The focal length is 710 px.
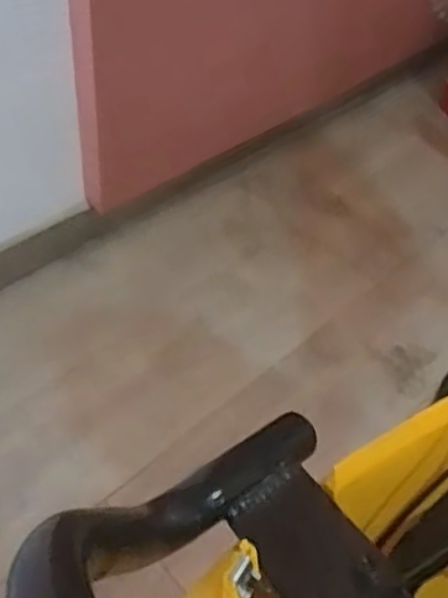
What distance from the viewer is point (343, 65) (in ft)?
5.335

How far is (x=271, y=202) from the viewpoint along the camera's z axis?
4.437 ft

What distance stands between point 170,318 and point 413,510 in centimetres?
78.3

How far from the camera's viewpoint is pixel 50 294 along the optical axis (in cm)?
116.0

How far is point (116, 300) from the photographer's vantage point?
45.96 inches

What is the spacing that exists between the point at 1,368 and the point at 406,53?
44.75 inches

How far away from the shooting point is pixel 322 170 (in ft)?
4.689

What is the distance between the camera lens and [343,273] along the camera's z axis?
123.9 cm

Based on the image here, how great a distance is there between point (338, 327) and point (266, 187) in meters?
0.362

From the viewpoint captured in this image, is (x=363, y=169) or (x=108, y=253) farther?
(x=363, y=169)

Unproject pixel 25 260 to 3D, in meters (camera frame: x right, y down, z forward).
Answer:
(-0.323, -0.063, 1.150)

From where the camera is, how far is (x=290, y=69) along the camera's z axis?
5.325 ft

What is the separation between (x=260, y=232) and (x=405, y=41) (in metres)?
0.652

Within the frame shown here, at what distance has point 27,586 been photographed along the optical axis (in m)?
0.213

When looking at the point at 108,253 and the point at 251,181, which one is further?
the point at 251,181

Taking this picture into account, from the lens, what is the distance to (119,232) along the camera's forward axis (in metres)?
1.241

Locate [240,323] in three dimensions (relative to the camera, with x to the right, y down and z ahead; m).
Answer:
(0.028, 0.040, 1.163)

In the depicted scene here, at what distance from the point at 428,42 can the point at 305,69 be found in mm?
291

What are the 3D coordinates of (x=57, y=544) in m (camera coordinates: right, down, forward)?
(-0.051, 0.075, 0.222)

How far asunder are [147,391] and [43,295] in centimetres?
24.6

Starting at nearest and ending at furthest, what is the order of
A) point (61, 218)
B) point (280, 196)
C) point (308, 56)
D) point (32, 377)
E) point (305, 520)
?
point (305, 520), point (32, 377), point (61, 218), point (280, 196), point (308, 56)

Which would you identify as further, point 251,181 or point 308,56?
point 308,56

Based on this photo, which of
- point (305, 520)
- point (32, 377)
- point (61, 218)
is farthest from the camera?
point (61, 218)
